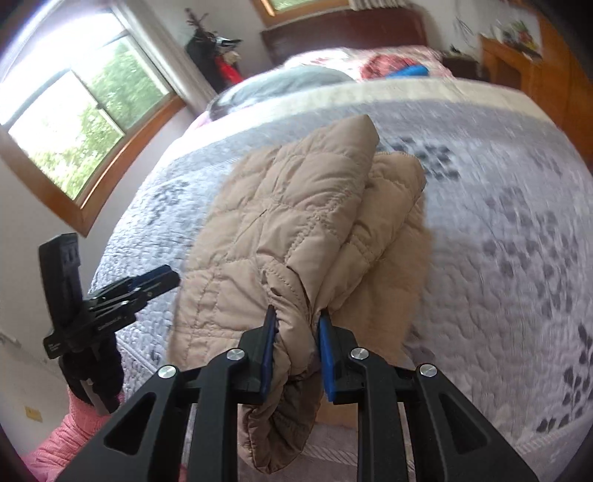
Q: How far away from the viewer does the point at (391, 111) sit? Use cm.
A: Around 40.1 cm.
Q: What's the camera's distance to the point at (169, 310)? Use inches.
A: Around 13.8 in.
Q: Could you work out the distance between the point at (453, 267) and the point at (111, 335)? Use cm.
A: Around 35.9 cm.
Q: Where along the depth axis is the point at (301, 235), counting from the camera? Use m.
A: Around 0.131 m.
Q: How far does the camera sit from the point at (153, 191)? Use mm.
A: Around 662 mm.
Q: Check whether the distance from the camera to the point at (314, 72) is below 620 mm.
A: Nope.
